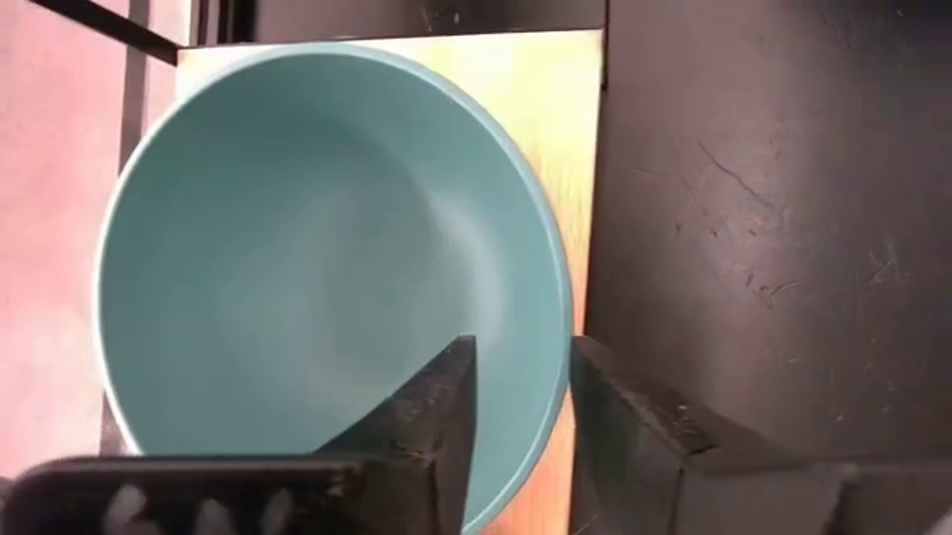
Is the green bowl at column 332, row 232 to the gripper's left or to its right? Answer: That's left.
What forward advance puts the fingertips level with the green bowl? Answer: Looks like 8.0 cm.
